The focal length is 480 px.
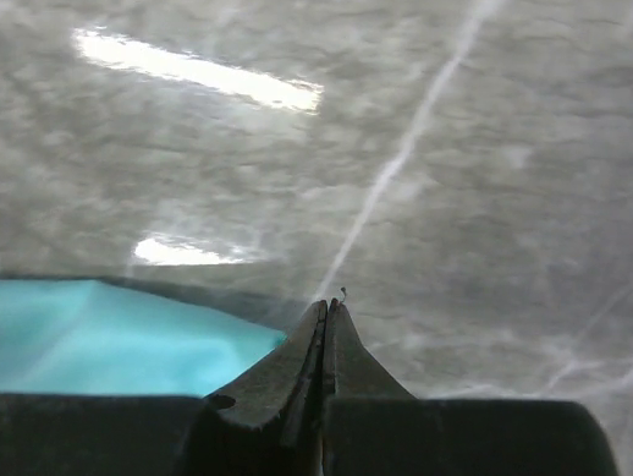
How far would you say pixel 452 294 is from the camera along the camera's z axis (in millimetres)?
179

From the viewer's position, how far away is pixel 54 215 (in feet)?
0.675

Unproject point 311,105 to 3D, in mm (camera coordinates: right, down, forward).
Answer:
(-2, -47, 172)

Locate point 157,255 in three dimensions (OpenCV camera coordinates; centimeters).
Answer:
(-6.5, 0.7, 20.0)

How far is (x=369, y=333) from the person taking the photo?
190 mm

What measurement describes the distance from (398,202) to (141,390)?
0.400ft

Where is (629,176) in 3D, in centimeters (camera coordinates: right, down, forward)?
(10.6, -2.1, 15.6)

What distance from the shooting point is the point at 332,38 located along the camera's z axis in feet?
0.541

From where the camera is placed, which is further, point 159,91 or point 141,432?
point 159,91

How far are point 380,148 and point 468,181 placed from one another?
0.109ft

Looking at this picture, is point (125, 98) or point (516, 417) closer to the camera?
point (516, 417)

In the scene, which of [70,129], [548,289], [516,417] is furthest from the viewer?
[70,129]

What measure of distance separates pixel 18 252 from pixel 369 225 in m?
0.153

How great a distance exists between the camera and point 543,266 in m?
0.169

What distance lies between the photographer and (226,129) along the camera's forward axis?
0.181m

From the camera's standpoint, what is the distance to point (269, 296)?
0.195 m

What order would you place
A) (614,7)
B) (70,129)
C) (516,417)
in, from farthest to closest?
(70,129)
(614,7)
(516,417)

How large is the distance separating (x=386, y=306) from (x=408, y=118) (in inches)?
2.79

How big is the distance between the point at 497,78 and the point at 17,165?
0.620ft

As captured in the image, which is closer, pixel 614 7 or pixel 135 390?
pixel 614 7

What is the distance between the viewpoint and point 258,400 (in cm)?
7.6

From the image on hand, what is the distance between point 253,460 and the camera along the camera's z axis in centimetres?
4.8

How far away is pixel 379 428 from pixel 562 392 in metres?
0.180
